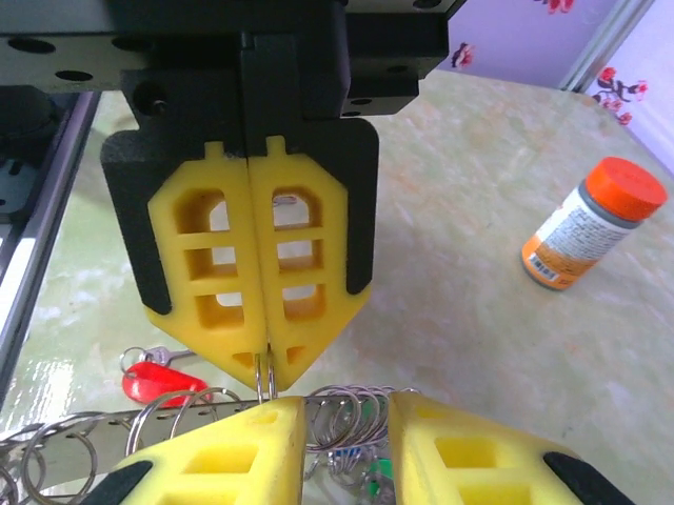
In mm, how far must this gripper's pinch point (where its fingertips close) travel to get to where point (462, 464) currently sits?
29

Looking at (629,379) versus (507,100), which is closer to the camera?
(629,379)

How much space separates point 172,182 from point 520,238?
0.377 metres

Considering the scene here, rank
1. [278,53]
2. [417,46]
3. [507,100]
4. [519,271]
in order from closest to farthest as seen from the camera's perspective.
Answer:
[278,53]
[417,46]
[519,271]
[507,100]

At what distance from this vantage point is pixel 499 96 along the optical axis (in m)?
0.587

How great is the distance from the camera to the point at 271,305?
0.094m

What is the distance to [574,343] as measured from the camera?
0.327 metres

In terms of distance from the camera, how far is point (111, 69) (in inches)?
3.20

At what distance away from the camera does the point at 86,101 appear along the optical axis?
1.218ft

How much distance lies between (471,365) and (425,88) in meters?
0.392

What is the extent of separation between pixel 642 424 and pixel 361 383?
0.212 meters

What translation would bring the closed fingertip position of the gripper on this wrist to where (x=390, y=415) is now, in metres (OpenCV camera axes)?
(0.009, -0.001, -0.003)

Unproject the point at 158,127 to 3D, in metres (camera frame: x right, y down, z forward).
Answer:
(-0.034, -0.024, 0.077)

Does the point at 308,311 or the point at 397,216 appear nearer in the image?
the point at 308,311

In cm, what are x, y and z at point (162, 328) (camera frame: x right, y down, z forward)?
(-4.0, 1.7, 9.2)

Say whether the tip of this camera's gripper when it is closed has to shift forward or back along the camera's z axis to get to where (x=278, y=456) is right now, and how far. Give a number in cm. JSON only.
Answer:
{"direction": "back", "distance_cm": 2.7}

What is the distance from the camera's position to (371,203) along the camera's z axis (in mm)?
88

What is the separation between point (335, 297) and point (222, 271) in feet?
0.086

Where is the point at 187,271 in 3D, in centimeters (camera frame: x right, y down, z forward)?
(-3.3, 0.4, 8.8)

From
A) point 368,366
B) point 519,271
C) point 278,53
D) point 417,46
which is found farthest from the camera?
point 519,271

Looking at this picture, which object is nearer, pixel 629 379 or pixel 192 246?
pixel 192 246

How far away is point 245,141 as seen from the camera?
0.079m

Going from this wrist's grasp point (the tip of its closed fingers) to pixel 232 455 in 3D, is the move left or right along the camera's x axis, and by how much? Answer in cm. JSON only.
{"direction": "left", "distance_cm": 2.1}

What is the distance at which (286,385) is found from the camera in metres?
0.105

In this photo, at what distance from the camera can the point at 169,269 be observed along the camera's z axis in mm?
87

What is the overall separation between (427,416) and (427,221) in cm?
31.0

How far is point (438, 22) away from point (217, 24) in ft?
0.170
